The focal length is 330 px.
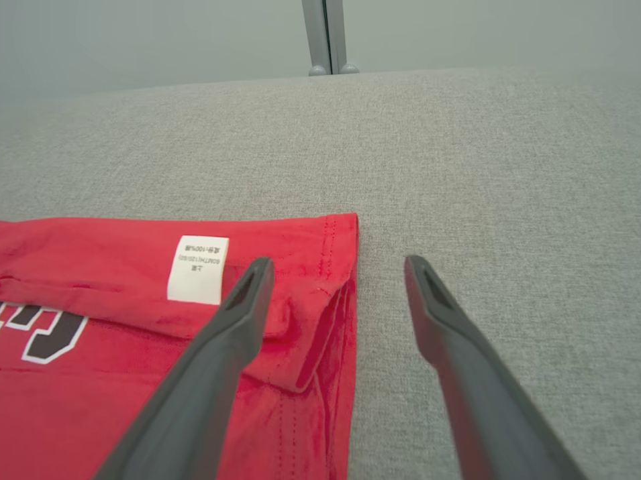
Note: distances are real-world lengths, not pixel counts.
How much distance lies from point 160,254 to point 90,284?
42mm

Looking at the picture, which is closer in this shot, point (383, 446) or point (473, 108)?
point (383, 446)

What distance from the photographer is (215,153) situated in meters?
0.270

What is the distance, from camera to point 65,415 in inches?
5.90

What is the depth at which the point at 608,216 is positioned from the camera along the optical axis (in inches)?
7.37

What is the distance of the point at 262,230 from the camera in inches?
7.40

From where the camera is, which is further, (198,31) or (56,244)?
(198,31)

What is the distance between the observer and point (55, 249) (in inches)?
7.73

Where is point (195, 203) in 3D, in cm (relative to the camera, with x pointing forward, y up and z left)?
(23.3, 2.6, 8.7)

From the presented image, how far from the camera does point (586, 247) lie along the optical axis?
0.175 m

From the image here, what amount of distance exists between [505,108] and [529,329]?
200mm

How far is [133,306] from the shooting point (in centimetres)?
16.8

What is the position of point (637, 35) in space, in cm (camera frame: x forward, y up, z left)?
(54.8, 36.4, -56.4)

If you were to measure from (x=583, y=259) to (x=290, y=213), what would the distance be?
0.547ft

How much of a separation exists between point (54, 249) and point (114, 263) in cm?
4.7

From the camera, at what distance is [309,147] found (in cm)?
26.0

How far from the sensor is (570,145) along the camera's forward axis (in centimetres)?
23.0

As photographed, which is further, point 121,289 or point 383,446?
point 121,289

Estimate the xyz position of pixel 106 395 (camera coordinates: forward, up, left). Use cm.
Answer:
(15.2, -7.2, 9.9)

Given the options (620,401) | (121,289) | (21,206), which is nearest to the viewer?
(620,401)

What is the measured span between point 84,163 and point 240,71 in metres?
0.532

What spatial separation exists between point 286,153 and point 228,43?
57.0 centimetres

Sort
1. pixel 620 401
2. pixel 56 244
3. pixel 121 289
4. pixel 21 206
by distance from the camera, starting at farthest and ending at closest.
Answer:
pixel 21 206 > pixel 56 244 > pixel 121 289 > pixel 620 401
